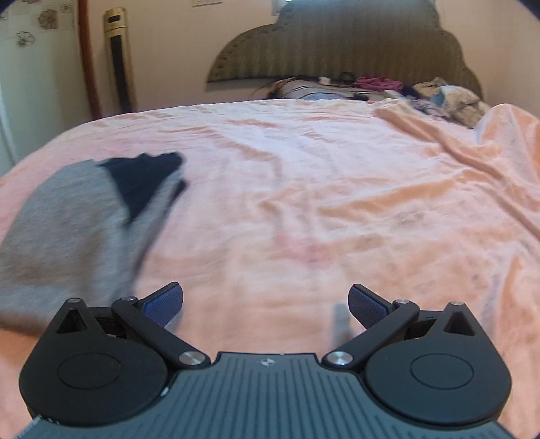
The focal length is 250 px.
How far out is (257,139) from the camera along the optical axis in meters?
0.400

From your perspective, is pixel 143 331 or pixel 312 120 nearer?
pixel 143 331

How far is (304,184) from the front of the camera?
0.280 meters

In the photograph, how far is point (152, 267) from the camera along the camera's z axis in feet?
0.631

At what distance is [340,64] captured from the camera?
1221 mm

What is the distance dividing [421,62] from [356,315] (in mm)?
1838

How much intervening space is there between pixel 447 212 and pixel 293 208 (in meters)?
0.180

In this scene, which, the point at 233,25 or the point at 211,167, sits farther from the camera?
the point at 233,25

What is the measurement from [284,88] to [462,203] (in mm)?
1085

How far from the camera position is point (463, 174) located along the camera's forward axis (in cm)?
30.6

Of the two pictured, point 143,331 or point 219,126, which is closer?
point 143,331

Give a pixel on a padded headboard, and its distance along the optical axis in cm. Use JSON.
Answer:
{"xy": [338, 44], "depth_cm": 113.9}

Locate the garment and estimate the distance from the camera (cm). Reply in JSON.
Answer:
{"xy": [74, 223], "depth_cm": 18.9}

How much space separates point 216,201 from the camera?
264 mm

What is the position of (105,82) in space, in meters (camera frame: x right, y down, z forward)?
(-1.006, -0.887, 1.131)

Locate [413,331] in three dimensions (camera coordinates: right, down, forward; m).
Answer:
(0.054, 0.039, 0.076)

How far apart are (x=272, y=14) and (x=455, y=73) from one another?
137.4 cm

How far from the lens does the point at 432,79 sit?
1237 mm

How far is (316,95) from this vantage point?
0.861 meters
